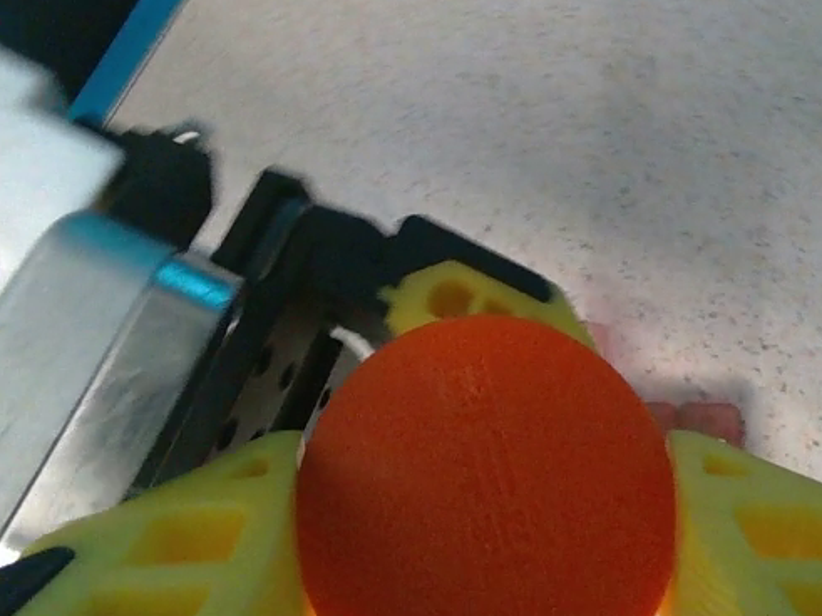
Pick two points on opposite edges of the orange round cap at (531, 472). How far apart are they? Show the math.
True span: about 4.4 cm
Opposite edges: (298, 472), (672, 472)
Span in pixels = 672 - 298 = 374 px
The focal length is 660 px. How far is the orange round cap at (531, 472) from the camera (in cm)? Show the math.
Distance = focal length * true span / span in pixels = 660 * 4.4 / 374 = 7.8 cm
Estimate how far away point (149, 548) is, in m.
0.063
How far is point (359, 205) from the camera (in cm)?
45.0
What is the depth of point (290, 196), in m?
0.156
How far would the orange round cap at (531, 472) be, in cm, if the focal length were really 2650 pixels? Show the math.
Distance = focal length * true span / span in pixels = 2650 * 4.4 / 374 = 31.2 cm
